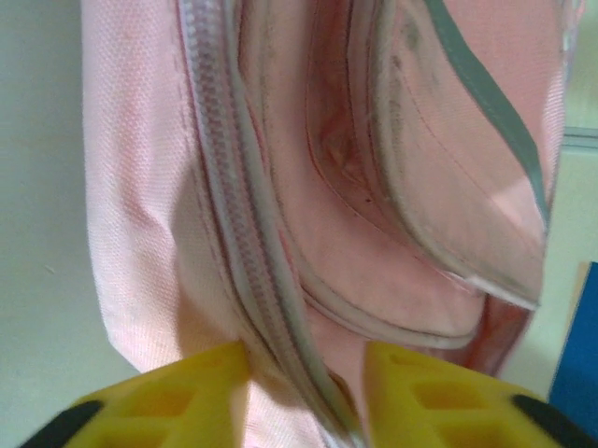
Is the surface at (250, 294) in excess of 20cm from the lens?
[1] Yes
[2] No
2
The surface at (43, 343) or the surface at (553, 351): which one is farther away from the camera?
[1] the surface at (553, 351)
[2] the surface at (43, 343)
1
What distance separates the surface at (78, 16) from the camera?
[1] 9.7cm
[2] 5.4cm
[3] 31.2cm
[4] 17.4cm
1
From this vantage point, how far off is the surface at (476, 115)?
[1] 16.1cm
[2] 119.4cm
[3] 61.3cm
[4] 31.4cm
1
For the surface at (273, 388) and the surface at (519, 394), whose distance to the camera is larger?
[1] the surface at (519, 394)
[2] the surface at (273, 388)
2
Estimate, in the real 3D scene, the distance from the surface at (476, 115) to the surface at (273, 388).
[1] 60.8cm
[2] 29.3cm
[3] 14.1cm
3
